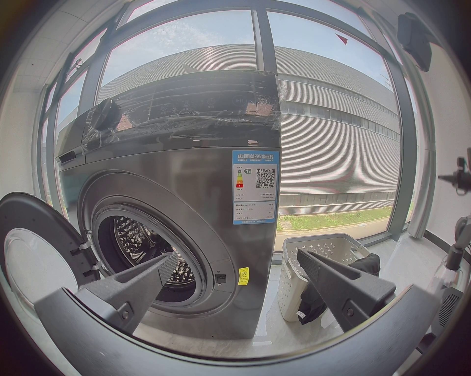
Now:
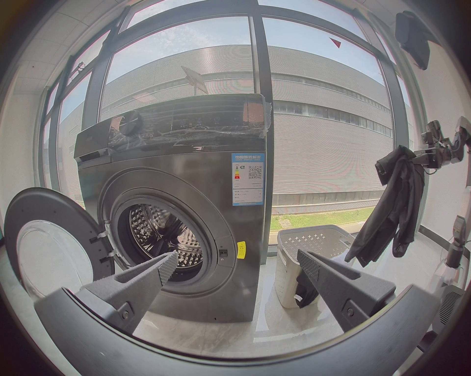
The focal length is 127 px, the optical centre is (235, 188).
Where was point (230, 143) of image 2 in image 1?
[230, 135]
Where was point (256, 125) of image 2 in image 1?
[268, 111]
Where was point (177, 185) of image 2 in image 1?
[158, 194]
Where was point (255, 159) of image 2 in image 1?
[265, 160]
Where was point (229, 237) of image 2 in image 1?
[228, 261]
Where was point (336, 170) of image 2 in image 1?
[338, 171]
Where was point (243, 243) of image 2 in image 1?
[246, 269]
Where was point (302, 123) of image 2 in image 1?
[304, 124]
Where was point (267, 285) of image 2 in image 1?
[268, 295]
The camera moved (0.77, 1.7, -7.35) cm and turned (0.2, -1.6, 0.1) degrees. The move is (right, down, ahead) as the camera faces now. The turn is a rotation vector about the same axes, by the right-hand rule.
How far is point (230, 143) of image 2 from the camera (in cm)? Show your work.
In image 1: (230, 135)
Lens distortion: small
Without the rotation = (230, 135) rotated by (-0.2, 1.6, -0.1) degrees = (233, 136)
Parallax in y = 136 − 143 = -7 px, too small to triangulate
Depth by eye ≈ 23.5 cm
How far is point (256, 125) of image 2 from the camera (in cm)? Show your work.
In image 1: (268, 111)
Lens distortion: too large to triangulate
Depth by eye ≈ 22.7 cm
